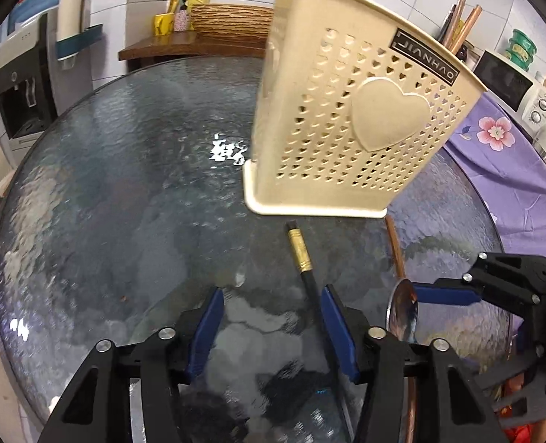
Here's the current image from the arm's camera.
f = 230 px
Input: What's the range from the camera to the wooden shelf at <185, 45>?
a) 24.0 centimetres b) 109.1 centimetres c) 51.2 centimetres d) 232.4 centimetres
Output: c
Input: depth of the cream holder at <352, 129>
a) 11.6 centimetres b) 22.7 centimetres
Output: a
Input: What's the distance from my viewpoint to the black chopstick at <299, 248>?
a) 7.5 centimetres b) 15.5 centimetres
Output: b
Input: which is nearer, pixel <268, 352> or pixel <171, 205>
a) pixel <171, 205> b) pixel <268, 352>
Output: b
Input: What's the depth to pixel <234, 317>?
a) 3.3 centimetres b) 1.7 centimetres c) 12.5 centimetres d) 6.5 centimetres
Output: c
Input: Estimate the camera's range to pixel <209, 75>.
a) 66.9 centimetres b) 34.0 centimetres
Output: b
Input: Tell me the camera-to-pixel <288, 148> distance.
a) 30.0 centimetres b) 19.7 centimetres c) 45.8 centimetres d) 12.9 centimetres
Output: d
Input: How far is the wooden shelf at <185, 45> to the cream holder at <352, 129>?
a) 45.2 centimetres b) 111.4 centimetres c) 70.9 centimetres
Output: c
